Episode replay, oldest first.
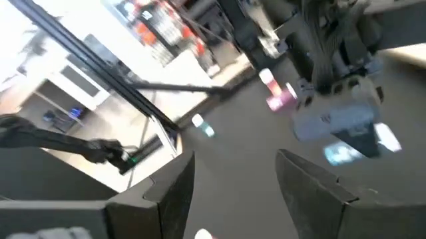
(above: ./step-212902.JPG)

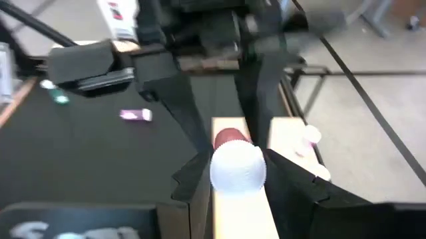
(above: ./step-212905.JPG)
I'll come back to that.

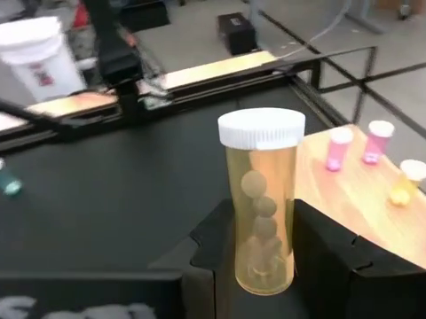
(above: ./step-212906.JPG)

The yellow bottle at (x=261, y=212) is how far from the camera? 9.1 cm
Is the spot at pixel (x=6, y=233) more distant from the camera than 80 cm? no
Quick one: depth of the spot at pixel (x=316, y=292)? 7.5 cm
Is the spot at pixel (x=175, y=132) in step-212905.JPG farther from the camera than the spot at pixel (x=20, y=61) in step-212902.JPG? no
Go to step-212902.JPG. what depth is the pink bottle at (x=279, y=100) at 48.8 cm
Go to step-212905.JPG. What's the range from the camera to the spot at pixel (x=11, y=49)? 55.6 cm
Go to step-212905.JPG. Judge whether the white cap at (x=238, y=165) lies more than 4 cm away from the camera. yes
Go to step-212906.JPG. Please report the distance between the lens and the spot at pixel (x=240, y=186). 9.1 cm
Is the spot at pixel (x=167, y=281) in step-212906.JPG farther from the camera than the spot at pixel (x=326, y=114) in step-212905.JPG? no
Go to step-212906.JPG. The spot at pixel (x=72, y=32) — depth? 261.3 cm
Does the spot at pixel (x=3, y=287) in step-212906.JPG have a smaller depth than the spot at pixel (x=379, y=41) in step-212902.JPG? yes
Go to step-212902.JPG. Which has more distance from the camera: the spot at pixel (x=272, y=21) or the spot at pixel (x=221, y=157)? the spot at pixel (x=221, y=157)
